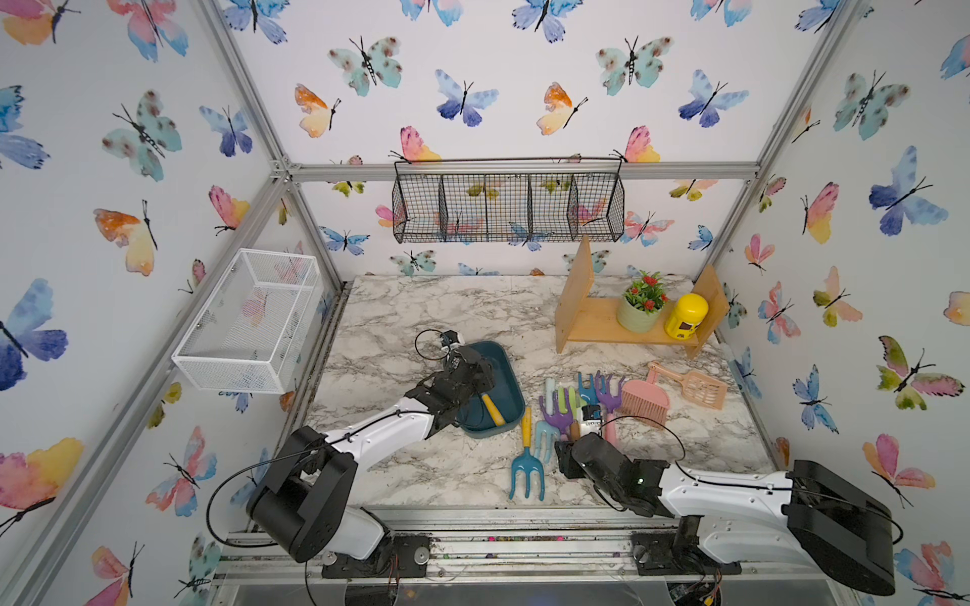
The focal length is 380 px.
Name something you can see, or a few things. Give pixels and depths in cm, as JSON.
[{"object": "teal shovel yellow handle", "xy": [498, 420], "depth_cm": 91.3}, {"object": "teal fork yellow handle", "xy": [527, 464], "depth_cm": 85.2}, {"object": "teal plastic storage box", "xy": [507, 395], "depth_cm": 96.6}, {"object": "potted red flower plant", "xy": [643, 302], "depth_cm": 92.1}, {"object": "yellow plastic jar", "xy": [691, 309], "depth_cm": 92.3}, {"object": "wooden shelf", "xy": [580, 318], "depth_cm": 104.7}]
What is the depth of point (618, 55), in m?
0.791
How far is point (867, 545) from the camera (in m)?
0.429
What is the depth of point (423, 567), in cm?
73.7
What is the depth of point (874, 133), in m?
0.678
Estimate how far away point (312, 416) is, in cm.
94.8
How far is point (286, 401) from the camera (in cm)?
99.6
